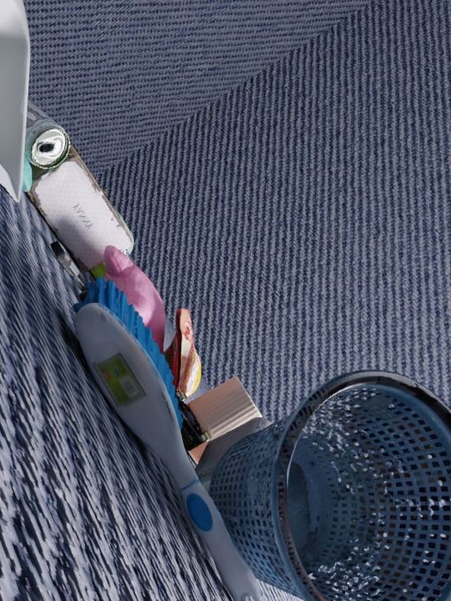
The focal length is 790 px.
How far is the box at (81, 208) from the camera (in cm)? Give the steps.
Edges: (65, 159), (129, 253)
Actual size ≈ 15.4 cm
Size in the image = √((129 − 65)² + (253 − 159)²) = 114 px
Depth = focal length × actual size ÷ size in the image = 790 × 15.4 ÷ 114 = 106.7 cm
